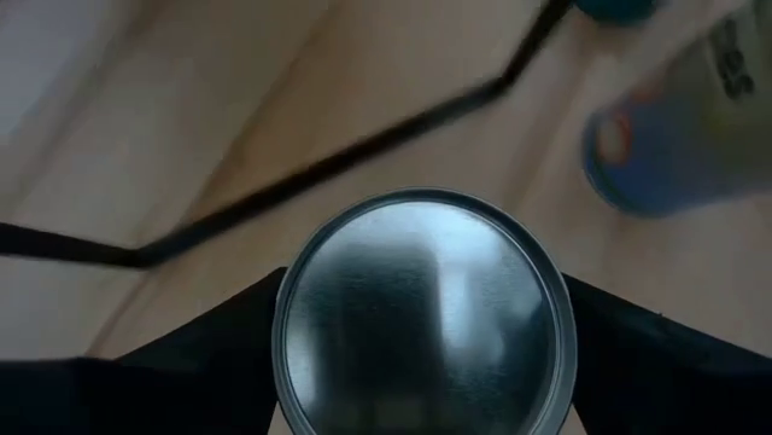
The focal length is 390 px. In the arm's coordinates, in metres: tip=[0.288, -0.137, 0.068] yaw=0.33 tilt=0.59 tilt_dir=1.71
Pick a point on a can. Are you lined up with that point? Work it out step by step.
Can: at (425, 344)
Spot straight below the gripper: (424, 289)
Error right in the picture ≈ -0.006 m
Error up in the picture ≈ -0.013 m
Picture right, in the arm's axes = (cos(yaw), sin(yaw)) = (cos(0.33), sin(0.33)) = (0.946, 0.324)
Picture up, in the arm's axes = (-sin(yaw), cos(yaw)) = (-0.324, 0.946)
Move = error right × picture right + error up × picture up = -0.006 × (0.946, 0.324) + (-0.013) × (-0.324, 0.946) = (-0.001, -0.014) m
Goal = tip + move = (0.288, -0.137) + (-0.001, -0.014) = (0.287, -0.151) m
Distance to move = √((-0.001)² + (-0.014)²) = 0.014 m
Lined up (within 0.02 m)? 0.014 < 0.02, so yes
